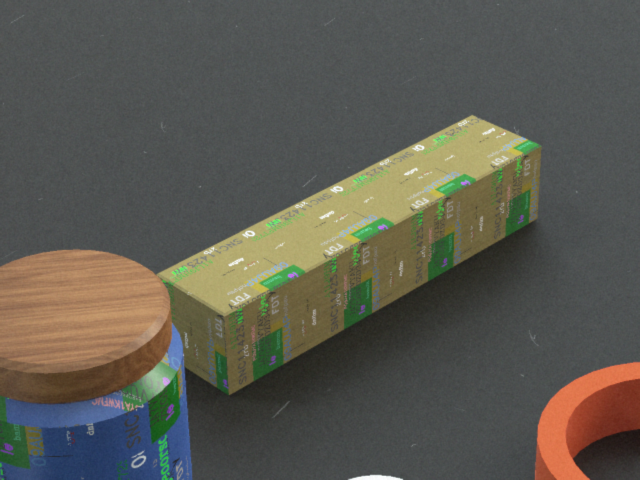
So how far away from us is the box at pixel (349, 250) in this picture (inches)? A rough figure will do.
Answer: ~28 in
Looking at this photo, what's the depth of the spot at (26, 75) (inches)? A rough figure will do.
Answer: ~36 in
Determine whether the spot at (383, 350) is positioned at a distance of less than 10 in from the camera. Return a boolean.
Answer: false
